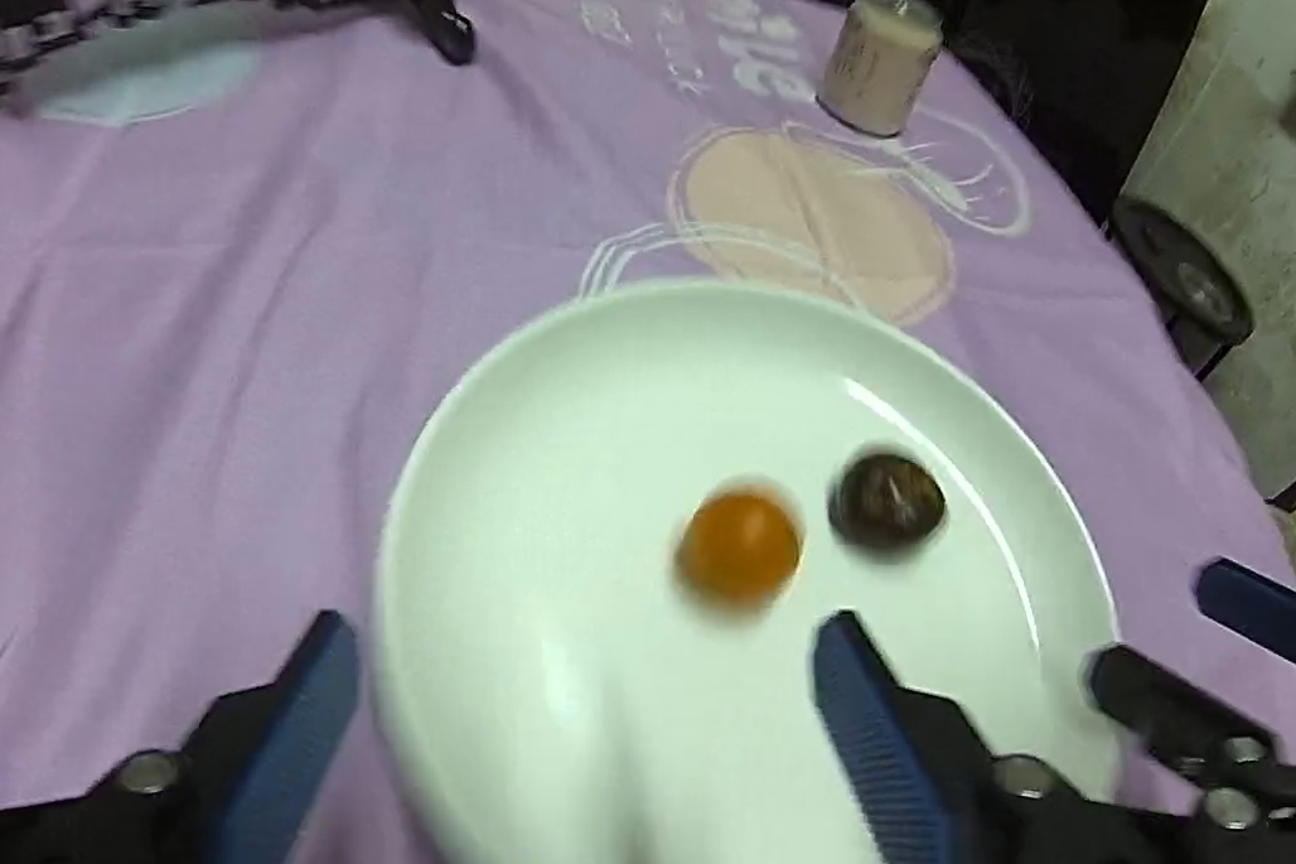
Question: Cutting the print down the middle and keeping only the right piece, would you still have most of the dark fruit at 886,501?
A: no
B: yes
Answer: B

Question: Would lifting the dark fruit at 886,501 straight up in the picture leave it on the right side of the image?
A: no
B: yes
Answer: B

